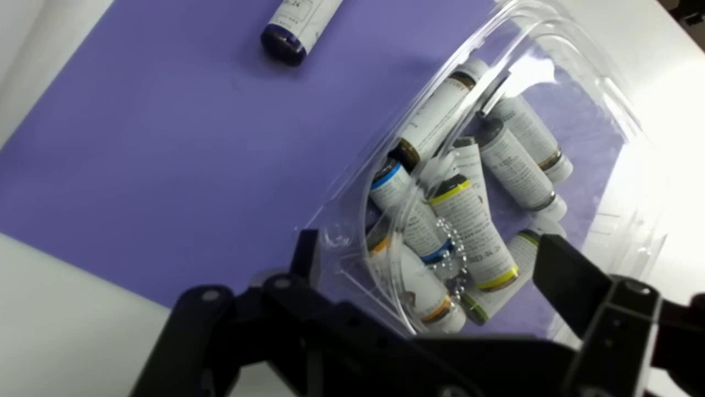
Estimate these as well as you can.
Can you tell me which is farther away, point (x=145, y=279) or point (x=572, y=113)? Answer in JSON. Answer: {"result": "point (x=572, y=113)"}
Can you tell me which is farther away, point (x=32, y=267) or point (x=525, y=214)? Answer in JSON. Answer: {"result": "point (x=525, y=214)"}
Can you tell me which is farther away, point (x=682, y=82) or point (x=480, y=182)? Answer in JSON. Answer: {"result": "point (x=682, y=82)"}
What's the camera's distance to point (x=106, y=335)? Report lengths in inches. Round it. Answer in JSON. Answer: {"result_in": 7}
